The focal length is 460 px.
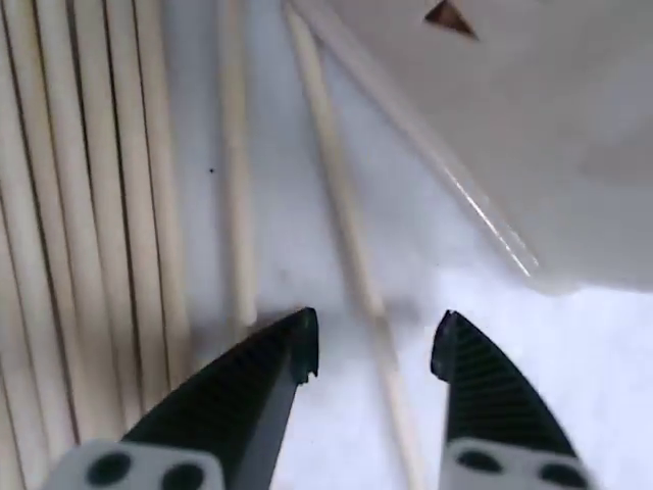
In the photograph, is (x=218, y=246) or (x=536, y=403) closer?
(x=536, y=403)

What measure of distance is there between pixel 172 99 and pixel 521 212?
0.359 ft

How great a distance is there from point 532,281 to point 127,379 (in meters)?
0.132

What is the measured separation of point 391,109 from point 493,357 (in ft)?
0.255

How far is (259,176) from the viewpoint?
136mm

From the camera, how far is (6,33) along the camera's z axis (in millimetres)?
115

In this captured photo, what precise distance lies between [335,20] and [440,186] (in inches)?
2.30

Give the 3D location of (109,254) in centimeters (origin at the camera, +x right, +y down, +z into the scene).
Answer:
(-6.3, 0.3, 12.8)

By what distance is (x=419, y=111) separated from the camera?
0.465 feet

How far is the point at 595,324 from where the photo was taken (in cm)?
16.5

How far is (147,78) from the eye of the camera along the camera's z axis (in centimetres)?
12.5

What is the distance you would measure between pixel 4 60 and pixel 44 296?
61mm

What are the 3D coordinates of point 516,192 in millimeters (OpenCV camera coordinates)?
(55, -16, 140)

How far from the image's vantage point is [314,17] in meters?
0.131

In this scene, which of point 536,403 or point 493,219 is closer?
point 536,403

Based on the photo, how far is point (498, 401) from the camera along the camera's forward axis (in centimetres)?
9.4

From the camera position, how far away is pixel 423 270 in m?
0.149

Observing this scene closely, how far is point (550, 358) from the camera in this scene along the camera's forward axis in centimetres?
16.2

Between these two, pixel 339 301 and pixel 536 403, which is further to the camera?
pixel 339 301

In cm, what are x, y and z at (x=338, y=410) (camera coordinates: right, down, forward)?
(0.1, 5.4, 15.0)

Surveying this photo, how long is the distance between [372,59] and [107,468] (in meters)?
0.120
